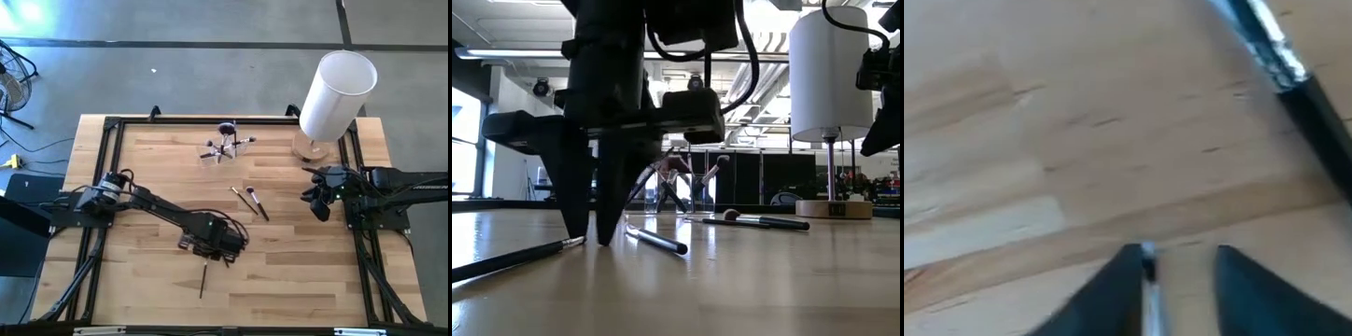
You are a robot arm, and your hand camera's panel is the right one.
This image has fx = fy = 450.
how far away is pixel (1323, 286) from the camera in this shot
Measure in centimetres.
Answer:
11.1cm
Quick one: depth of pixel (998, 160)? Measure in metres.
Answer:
0.095m
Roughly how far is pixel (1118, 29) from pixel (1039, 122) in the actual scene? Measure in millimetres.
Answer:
24mm
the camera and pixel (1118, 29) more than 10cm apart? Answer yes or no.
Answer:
no
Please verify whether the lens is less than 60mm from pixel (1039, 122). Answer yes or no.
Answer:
no
